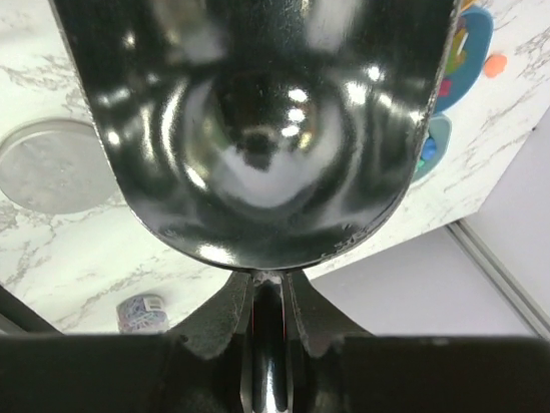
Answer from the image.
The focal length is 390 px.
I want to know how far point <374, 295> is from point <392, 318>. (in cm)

5.1 cm

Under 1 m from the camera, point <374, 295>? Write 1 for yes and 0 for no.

1

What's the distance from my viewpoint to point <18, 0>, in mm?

209 mm

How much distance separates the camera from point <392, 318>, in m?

0.686 m

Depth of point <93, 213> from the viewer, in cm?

34.5 cm

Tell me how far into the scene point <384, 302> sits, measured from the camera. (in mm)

704 mm

